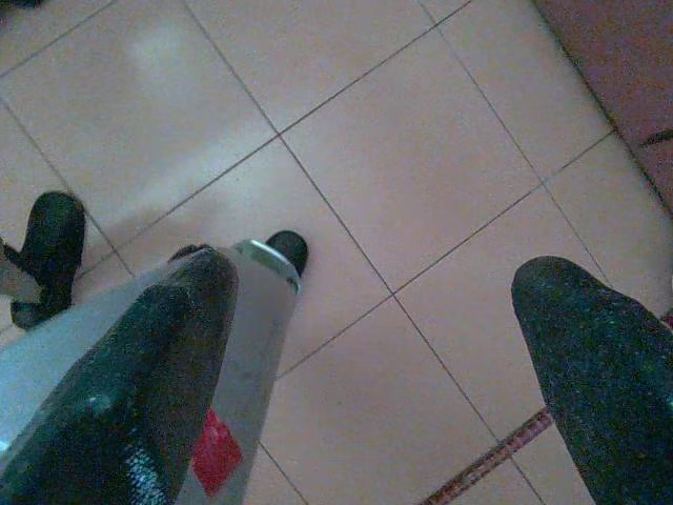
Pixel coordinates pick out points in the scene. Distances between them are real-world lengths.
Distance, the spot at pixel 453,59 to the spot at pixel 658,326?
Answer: 649 mm.
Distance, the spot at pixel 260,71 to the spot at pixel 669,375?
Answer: 637 mm.
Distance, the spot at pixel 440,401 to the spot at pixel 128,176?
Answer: 577 mm.
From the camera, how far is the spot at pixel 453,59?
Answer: 634 mm.
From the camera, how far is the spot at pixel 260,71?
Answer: 615 mm.
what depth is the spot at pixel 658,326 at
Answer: 67 mm.
